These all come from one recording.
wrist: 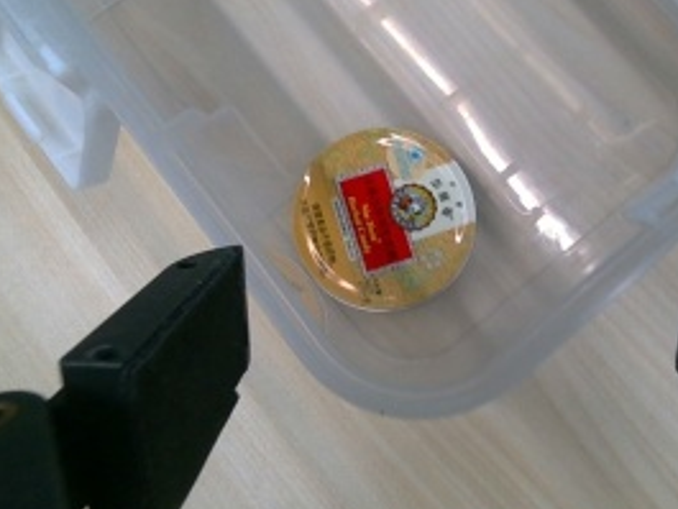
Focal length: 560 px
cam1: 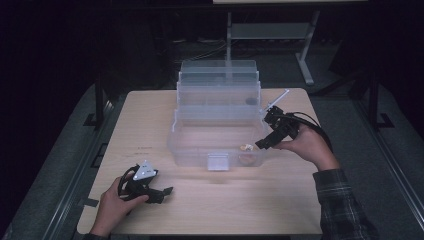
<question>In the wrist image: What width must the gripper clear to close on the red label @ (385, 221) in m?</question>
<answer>0.015</answer>
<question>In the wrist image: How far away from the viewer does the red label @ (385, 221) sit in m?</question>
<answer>0.209</answer>
